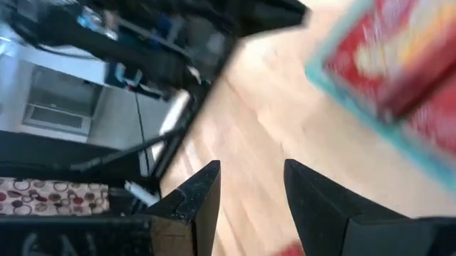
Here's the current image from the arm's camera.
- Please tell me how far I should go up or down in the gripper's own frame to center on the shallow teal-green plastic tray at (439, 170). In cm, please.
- 5.0 centimeters down
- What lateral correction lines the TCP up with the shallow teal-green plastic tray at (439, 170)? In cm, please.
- 17.7 centimeters to the right
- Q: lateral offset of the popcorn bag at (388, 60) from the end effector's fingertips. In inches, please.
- 6.5 inches to the right
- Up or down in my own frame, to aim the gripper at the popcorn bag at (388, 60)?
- up
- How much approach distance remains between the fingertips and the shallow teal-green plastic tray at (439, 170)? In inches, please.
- 3.2 inches
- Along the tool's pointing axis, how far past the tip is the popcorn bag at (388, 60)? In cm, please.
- 16.5 centimeters
